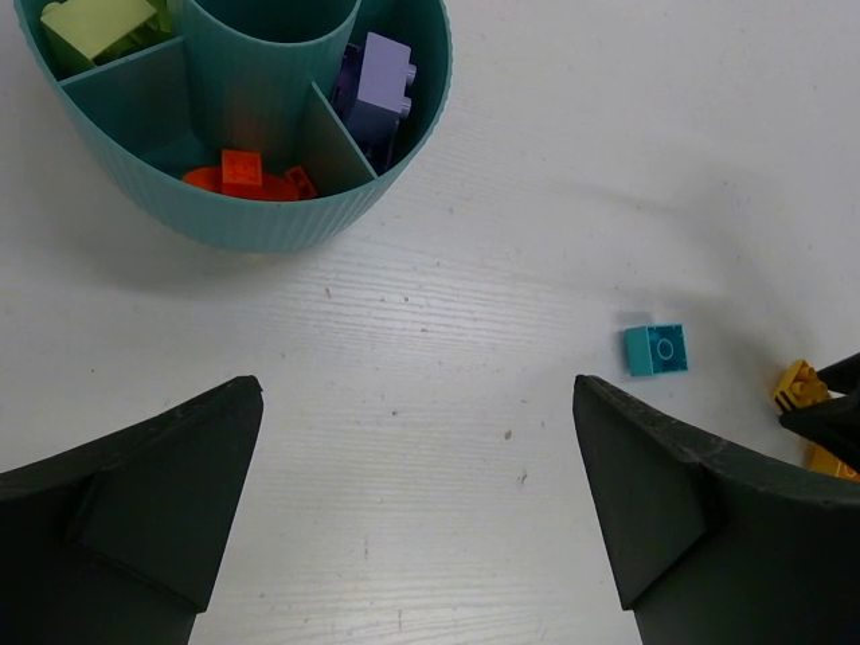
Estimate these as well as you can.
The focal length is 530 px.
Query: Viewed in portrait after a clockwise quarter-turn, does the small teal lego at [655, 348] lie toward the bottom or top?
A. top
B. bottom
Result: B.
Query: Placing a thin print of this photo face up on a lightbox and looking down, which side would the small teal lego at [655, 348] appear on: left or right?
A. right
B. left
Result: A.
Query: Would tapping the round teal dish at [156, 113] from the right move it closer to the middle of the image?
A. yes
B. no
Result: B.
